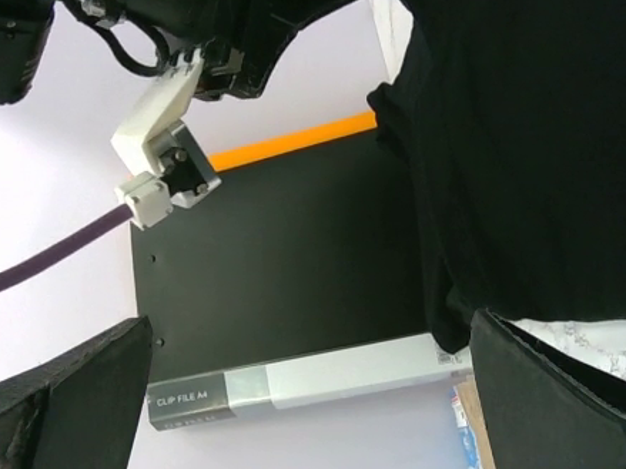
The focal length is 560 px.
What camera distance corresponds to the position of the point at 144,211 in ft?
0.89

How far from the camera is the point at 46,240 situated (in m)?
0.62

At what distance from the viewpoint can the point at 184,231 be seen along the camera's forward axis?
0.57 m

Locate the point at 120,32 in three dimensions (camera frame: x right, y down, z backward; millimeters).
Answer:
(-232, -244, -678)

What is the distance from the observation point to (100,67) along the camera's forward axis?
26.50 inches

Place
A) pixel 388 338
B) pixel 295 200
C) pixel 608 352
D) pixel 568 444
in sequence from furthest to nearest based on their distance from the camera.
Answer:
pixel 295 200, pixel 388 338, pixel 608 352, pixel 568 444

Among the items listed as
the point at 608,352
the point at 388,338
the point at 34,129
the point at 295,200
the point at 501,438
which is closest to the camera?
the point at 501,438

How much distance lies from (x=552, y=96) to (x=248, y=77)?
0.452ft

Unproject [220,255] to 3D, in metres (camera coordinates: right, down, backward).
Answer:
(-0.091, 0.021, -0.550)

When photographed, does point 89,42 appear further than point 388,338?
Yes

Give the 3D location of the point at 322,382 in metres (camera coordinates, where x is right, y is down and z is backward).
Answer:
(0.009, 0.133, -0.499)

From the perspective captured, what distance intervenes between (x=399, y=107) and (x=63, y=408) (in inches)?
16.65

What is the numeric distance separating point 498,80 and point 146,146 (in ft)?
0.52

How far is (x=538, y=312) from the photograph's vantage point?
24.2cm

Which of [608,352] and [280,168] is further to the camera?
[280,168]

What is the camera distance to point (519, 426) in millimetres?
111

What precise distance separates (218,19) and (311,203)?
0.981 feet

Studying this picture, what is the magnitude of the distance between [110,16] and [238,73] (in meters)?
0.06

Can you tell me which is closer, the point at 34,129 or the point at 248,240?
the point at 248,240

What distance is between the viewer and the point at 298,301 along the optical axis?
52.2 cm

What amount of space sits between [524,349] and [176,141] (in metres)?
0.20

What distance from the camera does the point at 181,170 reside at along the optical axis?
273 mm

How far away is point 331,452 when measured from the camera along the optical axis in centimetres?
53.9
